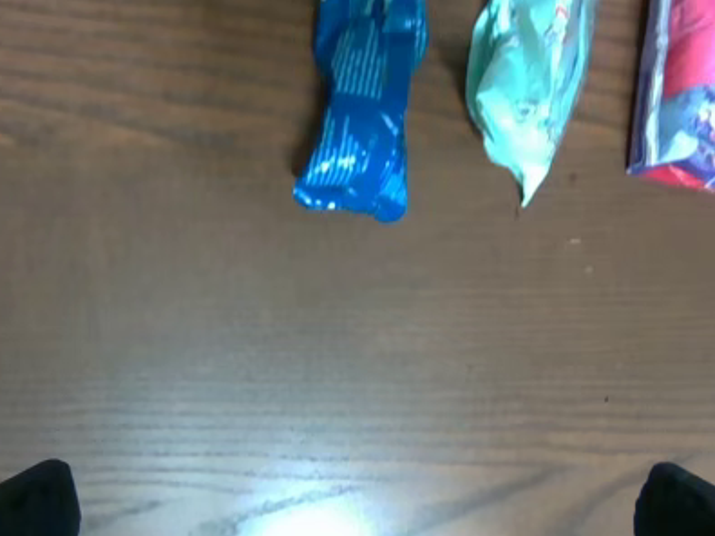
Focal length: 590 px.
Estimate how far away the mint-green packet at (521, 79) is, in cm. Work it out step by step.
Real span ≈ 5.8 cm
Edges: (467, 70), (580, 89)
Span in the image = sqrt((580 - 467)^2 + (89 - 70)^2) = 115 px
Depth = focal length * real span / span in the image = 590 * 5.8 / 115 = 29.8 cm
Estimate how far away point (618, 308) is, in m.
0.33
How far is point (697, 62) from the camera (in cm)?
28.2
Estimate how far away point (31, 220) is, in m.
0.28
